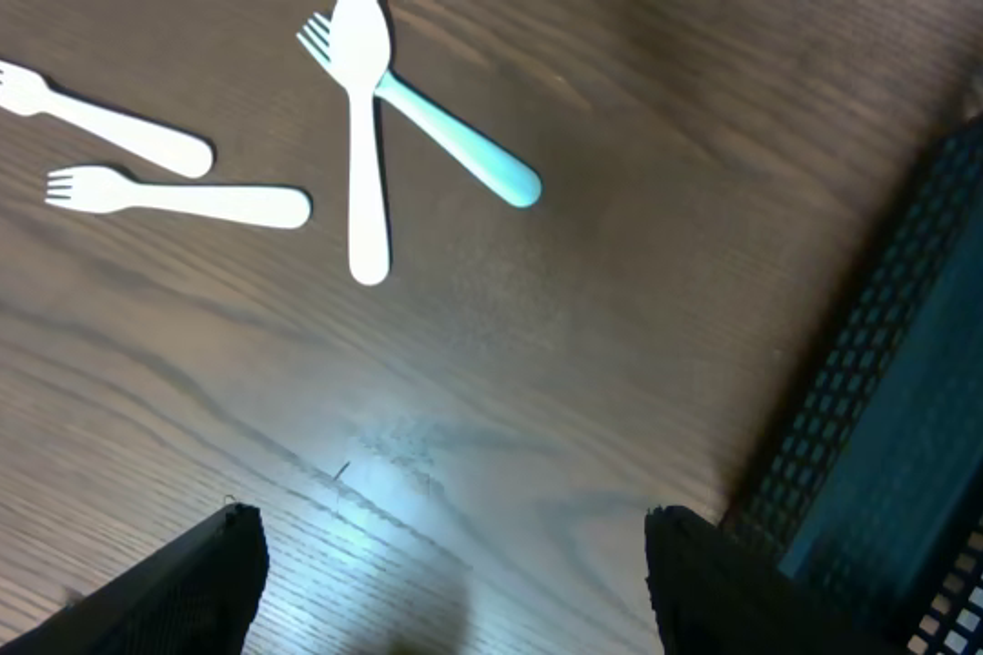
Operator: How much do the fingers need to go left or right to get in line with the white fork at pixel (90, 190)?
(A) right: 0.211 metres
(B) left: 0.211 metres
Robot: B
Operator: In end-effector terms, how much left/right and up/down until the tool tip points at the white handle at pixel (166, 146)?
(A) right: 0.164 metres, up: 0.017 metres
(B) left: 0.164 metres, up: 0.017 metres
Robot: B
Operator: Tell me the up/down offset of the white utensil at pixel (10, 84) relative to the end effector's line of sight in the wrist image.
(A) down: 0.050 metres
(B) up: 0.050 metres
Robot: B
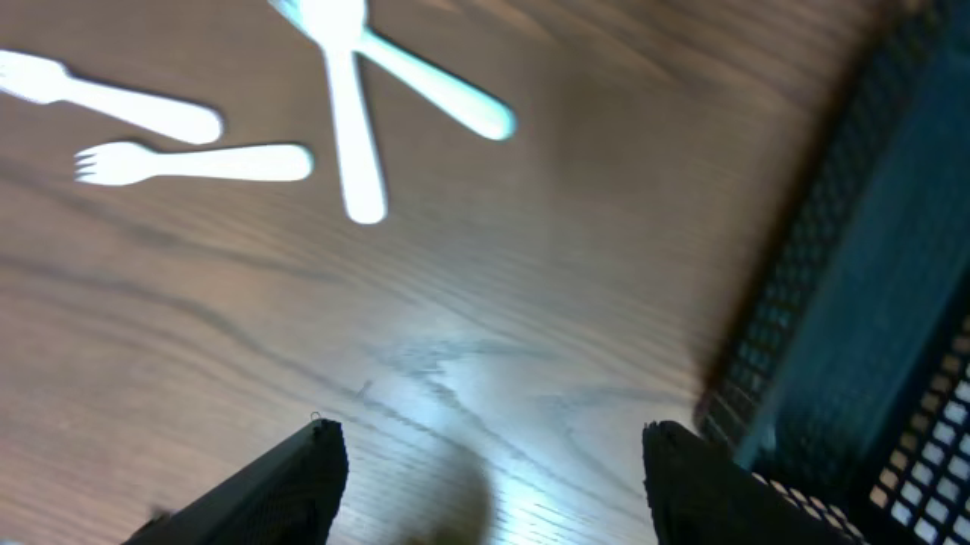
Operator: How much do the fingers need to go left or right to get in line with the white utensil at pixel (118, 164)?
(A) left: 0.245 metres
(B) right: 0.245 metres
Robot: A
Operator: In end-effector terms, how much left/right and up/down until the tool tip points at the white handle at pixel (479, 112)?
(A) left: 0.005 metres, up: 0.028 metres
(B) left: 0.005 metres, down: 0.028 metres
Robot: A
